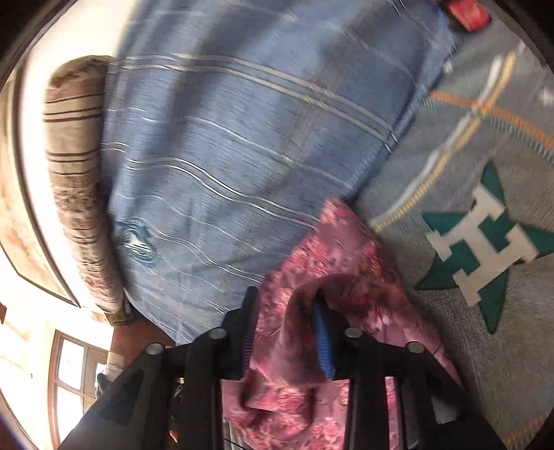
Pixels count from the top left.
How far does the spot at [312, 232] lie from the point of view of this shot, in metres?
0.281 metres
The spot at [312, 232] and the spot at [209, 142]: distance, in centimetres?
17.6 centimetres
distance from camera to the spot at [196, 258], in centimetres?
36.8 centimetres
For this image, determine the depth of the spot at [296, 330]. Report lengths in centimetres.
11.3 centimetres
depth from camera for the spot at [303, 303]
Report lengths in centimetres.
11.7 centimetres
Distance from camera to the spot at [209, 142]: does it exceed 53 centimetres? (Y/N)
N
